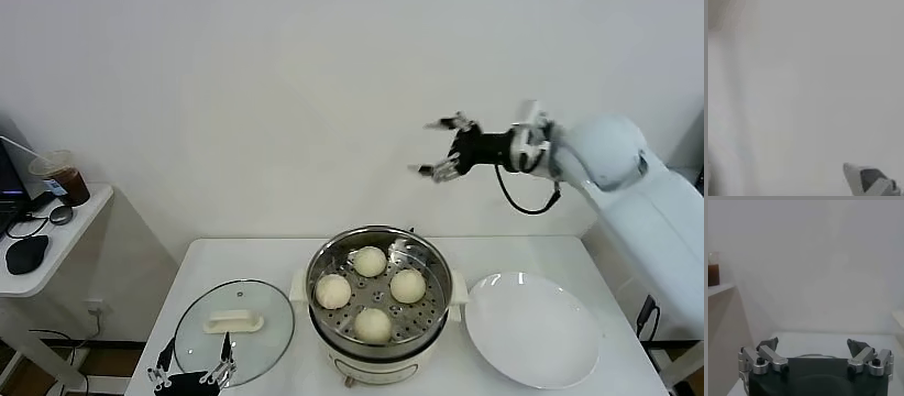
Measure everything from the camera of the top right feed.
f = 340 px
[request] Does the surface at (736, 165) appear closer to the camera than the surface at (825, 124) in this picture?
[reply] No.
[request] Which is closer to the camera if you compare the surface at (846, 149) and the surface at (804, 113)?
[reply] The surface at (846, 149).
[request] Which one is closer to the lens, the surface at (748, 156) or the surface at (873, 130), in this image?
[reply] The surface at (873, 130).
